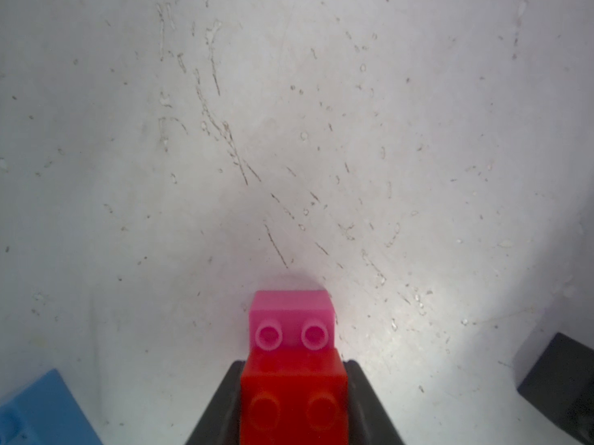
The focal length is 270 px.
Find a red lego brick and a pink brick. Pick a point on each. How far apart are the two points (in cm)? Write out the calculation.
Red lego brick: pixel (293, 380), depth ~ 7.8 cm
Pink brick: pixel (293, 314), depth ~ 9.7 cm
Difference in the image plane ~ 1.1 cm
Depth difference = 9.7 - 7.8 = 1.9 cm
Total distance = sqrt(difference in the image plane**2 + depth difference**2) = sqrt(1.1**2 + 1.9**2) = 2.2 cm
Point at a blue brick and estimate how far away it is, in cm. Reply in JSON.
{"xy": [34, 433], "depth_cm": 10.2}
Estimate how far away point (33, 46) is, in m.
0.108
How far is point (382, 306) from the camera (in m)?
0.120
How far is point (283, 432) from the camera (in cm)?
7.5
